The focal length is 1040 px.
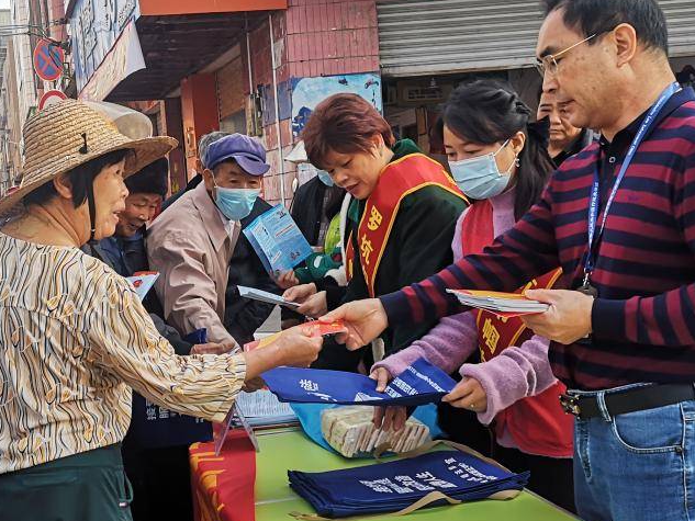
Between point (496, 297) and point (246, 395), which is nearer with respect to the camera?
point (496, 297)

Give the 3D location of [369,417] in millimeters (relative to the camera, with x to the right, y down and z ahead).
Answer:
(62, 461, 3067)

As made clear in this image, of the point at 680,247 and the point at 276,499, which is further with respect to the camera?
the point at 276,499

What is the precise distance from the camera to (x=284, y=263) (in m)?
4.36

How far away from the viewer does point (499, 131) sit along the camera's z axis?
10.4 feet

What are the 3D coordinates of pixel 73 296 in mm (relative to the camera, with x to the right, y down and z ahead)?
(-628, 83, 2338)

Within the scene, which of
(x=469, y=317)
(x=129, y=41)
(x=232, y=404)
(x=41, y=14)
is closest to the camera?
(x=232, y=404)

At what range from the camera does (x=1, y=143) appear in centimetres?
7605

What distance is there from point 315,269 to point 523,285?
178 cm

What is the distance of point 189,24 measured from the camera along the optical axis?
11.5m

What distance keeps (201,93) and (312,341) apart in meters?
13.7

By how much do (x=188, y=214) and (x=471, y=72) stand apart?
25.2 feet

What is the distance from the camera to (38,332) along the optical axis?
2318 mm

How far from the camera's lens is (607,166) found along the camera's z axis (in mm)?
2309

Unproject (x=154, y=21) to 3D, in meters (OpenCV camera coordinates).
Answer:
(-2.10, -2.59, 11.16)

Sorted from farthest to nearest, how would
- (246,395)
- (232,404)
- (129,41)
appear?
1. (129,41)
2. (246,395)
3. (232,404)

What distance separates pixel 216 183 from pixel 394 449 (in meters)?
1.92

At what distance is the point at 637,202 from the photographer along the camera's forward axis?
2.14 metres

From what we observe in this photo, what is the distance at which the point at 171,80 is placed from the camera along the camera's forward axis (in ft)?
54.6

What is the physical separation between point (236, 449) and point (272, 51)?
831 centimetres

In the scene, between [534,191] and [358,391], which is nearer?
[358,391]

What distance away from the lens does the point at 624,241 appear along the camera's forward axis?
217cm

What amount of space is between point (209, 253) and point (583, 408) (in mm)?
2447
